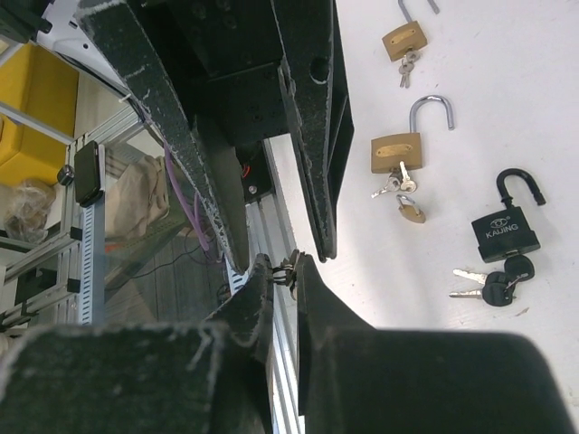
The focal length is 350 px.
After a 180-degree roll of the camera about its lens axis, is the black padlock at (505, 231) pictured to the left or right of the brass padlock at (395, 154)? Answer: Left.
If I put my fingers on the left side of the black padlock at (505, 231), from the camera's view, are they between the black padlock at (505, 231) and the brass padlock at (395, 154)? Answer: Yes.
